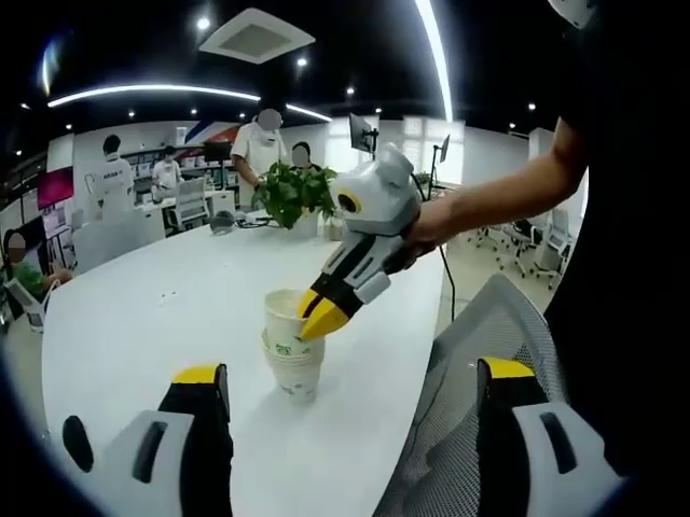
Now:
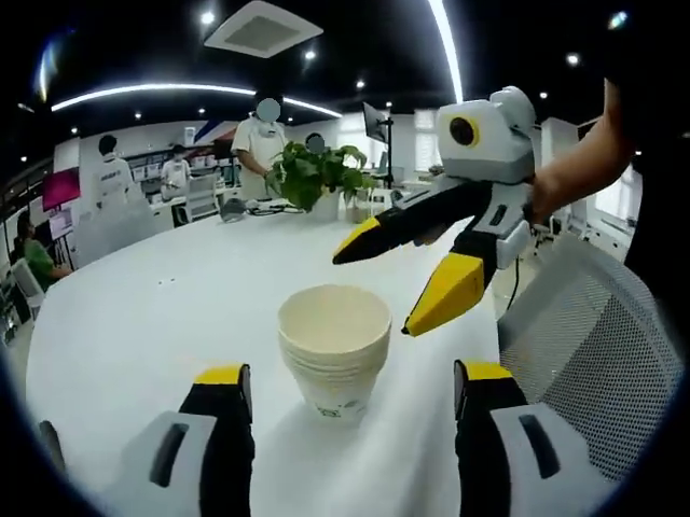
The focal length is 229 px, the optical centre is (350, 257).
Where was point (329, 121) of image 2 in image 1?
[319, 125]
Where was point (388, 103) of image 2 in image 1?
[378, 110]
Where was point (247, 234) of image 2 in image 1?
[236, 247]
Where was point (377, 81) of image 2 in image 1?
[367, 89]
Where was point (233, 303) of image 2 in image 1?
[226, 315]
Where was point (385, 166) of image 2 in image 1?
hidden
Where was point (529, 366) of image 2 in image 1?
[452, 376]
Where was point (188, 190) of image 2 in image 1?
[178, 192]
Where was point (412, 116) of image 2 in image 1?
[401, 123]
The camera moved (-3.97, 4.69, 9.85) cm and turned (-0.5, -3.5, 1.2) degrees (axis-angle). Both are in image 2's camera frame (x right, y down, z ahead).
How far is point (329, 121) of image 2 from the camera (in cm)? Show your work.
Same point in image 1: (319, 125)
Lens distortion: too large to triangulate
Depth by eye ≈ 540.7 cm
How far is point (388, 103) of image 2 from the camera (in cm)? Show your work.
Same point in image 1: (378, 110)
Lens distortion: too large to triangulate
Depth by eye ≈ 460.2 cm
